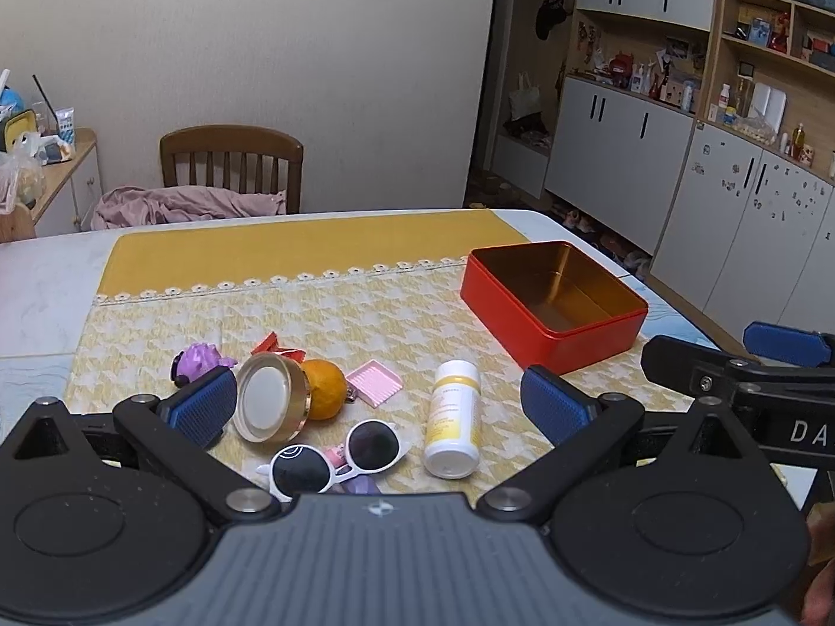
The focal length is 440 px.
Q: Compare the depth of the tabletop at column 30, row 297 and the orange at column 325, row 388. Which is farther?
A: tabletop
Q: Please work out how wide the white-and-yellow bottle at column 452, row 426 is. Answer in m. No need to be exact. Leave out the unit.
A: 0.04
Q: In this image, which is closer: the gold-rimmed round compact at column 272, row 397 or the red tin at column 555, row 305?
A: gold-rimmed round compact
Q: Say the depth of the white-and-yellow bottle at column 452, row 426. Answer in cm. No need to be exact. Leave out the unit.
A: 33
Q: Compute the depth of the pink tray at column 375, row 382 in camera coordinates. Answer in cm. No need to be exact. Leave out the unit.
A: 43
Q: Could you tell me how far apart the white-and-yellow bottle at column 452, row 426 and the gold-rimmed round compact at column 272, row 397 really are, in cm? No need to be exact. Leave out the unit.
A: 15
